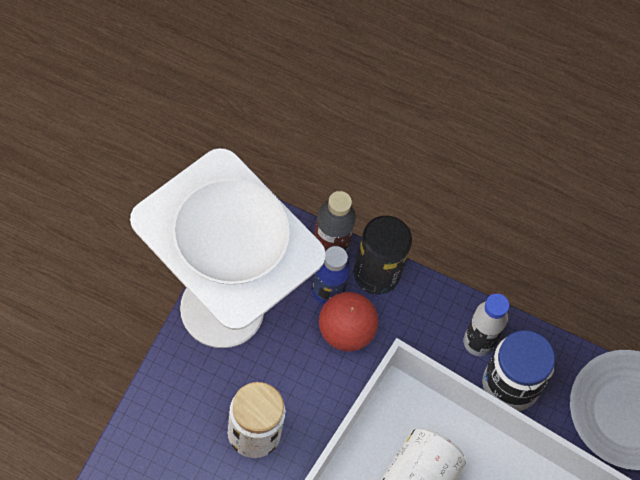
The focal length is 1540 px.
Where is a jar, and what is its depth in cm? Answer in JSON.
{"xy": [520, 369], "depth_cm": 198.9}
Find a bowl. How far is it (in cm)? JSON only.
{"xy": [231, 231], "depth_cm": 189.3}
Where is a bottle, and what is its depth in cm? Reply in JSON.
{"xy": [335, 222], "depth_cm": 204.9}
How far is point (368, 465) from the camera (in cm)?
202.9
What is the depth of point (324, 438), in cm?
204.3
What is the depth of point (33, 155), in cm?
301.8
